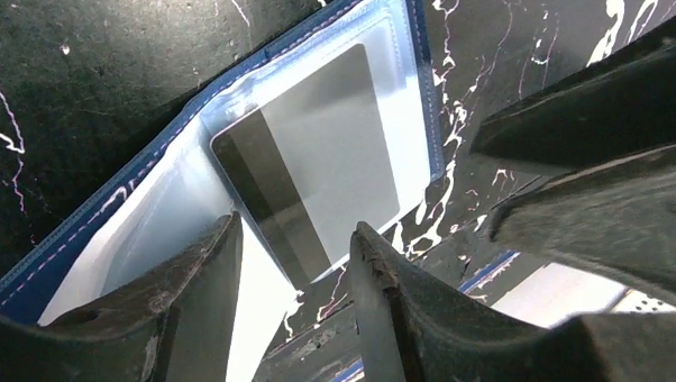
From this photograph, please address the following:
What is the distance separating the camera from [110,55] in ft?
0.358

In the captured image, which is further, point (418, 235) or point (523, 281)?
point (523, 281)

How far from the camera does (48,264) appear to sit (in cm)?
12.3

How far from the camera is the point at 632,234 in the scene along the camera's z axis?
0.362 feet

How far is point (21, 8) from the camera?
9.2 cm

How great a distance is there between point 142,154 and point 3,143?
33mm

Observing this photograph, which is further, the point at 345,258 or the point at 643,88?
the point at 345,258

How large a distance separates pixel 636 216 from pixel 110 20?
0.402 feet

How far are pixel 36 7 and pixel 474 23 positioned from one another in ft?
0.503

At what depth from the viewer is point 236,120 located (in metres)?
0.141

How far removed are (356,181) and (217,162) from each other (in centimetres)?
6.6

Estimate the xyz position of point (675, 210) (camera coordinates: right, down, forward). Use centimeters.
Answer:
(6.9, 0.4, 10.5)

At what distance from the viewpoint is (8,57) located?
0.096m

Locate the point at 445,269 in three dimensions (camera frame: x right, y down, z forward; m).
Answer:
(0.065, 0.047, 0.306)

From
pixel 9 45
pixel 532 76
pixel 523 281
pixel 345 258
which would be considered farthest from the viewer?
pixel 523 281

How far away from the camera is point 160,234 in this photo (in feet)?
0.463

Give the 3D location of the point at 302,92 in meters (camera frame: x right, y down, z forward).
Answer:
(-0.011, -0.031, 0.152)

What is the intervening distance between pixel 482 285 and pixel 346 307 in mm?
147

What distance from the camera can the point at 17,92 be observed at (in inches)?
3.95

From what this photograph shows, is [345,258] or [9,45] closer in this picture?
[9,45]

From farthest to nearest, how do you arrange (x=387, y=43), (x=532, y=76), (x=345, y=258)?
(x=532, y=76) → (x=345, y=258) → (x=387, y=43)

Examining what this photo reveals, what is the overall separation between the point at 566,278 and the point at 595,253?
0.419m

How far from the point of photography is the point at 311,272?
0.209 meters
